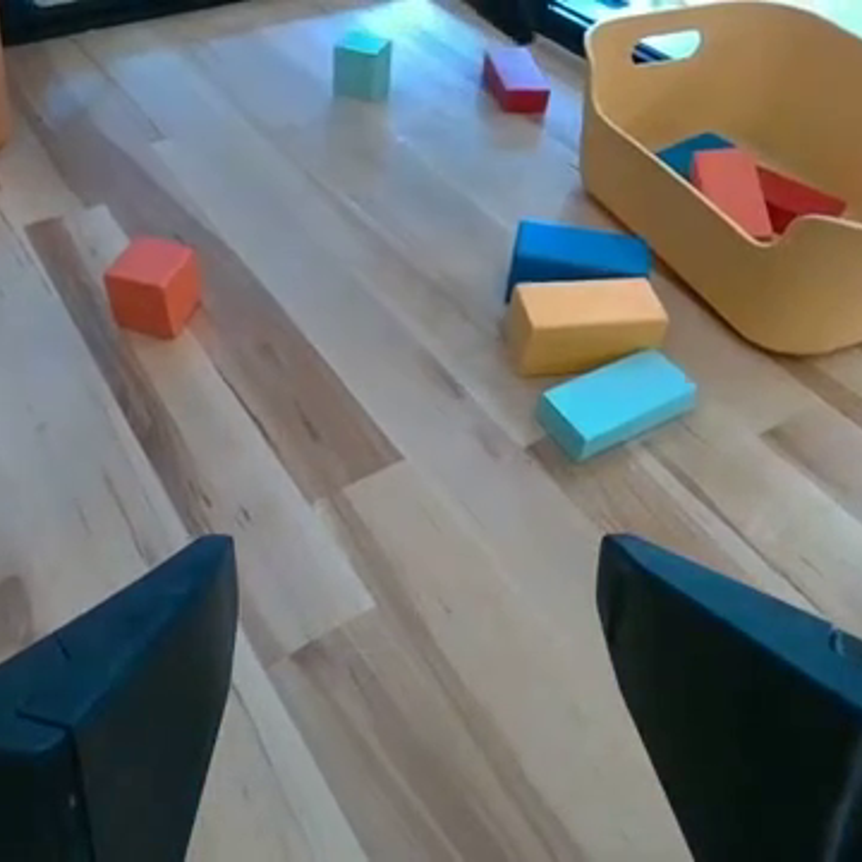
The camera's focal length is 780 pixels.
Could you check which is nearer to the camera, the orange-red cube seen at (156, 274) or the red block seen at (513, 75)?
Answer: the orange-red cube
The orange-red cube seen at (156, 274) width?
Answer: about 41 mm
